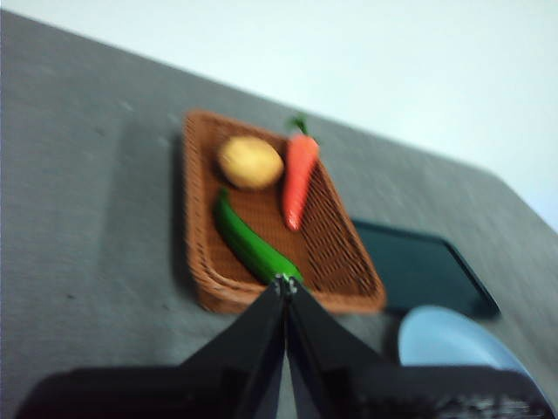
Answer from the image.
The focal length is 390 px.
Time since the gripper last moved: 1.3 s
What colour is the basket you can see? Brown.
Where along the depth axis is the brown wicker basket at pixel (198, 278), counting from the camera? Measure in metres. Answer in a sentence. That's 0.299 m.
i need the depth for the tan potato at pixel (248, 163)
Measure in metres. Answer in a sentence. It's about 0.461 m away.
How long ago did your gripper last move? 1.3 s ago.
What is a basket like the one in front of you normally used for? It is used for holding or carrying things.
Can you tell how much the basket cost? No, I can't tell its price.
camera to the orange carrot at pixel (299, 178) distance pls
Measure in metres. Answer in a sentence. I'd say 0.503 m.
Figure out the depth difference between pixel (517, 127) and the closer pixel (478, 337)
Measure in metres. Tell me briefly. Approximately 0.619 m.
